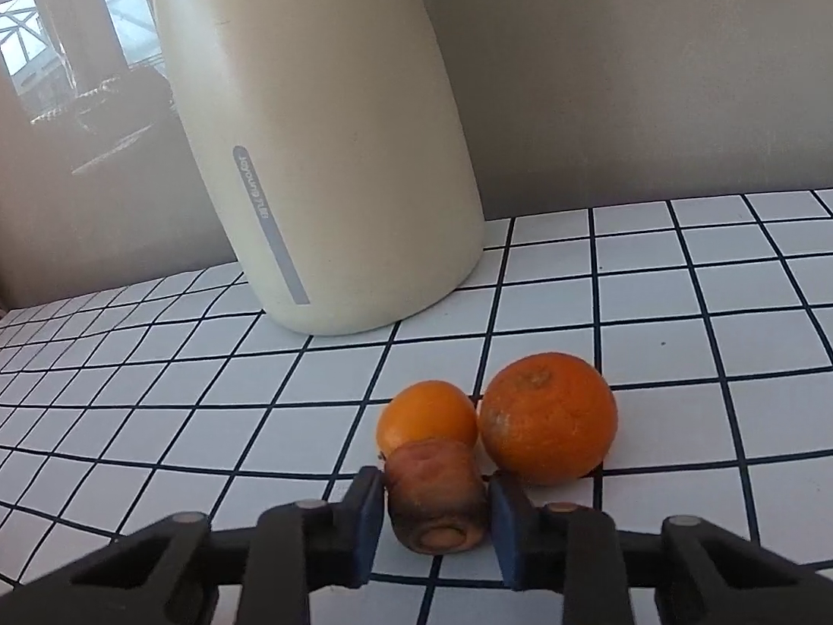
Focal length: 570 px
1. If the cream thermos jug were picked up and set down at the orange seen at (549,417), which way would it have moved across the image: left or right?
right
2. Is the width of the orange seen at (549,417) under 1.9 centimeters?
no
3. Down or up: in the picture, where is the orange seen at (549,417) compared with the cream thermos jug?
down
